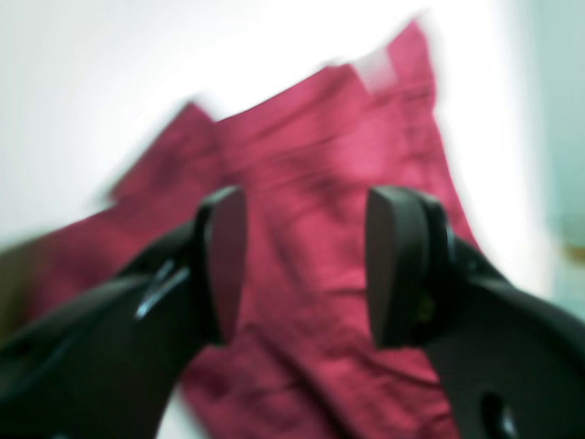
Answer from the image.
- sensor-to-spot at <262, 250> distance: 24.8cm
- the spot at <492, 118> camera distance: 49.1cm
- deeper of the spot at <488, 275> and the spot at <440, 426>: the spot at <440, 426>
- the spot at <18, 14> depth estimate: 16.6cm
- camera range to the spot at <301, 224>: 26.8cm
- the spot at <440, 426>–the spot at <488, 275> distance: 35.8cm
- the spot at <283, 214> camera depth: 25.8cm
